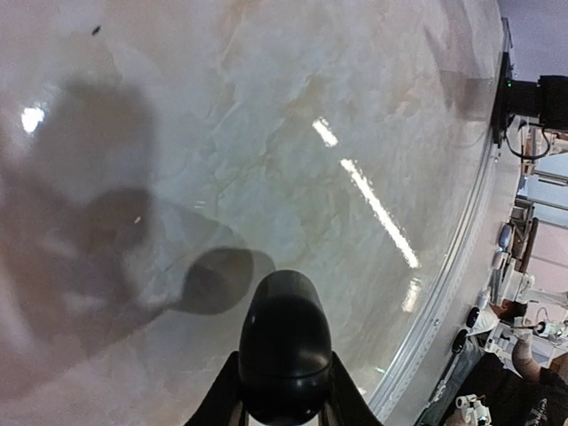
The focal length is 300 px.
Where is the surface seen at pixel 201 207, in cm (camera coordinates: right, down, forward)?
(-3.0, -0.1, 11.0)

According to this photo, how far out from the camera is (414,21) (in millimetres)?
180

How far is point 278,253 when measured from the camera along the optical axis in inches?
5.53

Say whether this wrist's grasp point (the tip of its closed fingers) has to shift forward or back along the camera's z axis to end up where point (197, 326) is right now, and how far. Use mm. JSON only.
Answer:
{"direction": "forward", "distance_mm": 27}

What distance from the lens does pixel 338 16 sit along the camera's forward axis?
0.132 m

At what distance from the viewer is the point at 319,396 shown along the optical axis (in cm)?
6.3

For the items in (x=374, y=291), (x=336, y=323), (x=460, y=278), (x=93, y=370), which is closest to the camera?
(x=93, y=370)

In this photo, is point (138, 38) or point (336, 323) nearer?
point (138, 38)

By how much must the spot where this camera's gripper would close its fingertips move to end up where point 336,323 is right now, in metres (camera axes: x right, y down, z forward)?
(0.036, 0.023, 0.096)

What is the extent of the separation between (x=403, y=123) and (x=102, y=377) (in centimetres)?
22.2

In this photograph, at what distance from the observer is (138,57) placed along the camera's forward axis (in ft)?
0.270

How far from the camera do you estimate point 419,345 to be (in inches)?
13.19

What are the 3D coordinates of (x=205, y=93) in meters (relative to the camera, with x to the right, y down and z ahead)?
(-0.027, -0.041, 0.101)

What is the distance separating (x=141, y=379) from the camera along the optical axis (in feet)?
0.346

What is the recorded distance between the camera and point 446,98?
235 mm

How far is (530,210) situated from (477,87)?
11.232 feet

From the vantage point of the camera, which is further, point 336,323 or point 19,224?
point 336,323

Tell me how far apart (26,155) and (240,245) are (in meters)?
0.088

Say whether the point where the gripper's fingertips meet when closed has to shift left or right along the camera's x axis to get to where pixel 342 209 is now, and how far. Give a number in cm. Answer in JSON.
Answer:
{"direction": "right", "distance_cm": 3.3}

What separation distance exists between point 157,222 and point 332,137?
3.65 inches

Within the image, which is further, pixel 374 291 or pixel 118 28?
pixel 374 291

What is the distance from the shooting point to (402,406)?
1.299 feet

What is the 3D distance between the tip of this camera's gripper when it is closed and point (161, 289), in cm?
5.2

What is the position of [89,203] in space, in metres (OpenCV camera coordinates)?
(-0.061, -0.002, 0.083)

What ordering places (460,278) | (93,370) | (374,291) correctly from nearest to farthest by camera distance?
(93,370), (374,291), (460,278)

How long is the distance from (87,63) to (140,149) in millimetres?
34

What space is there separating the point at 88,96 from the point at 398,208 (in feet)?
0.649
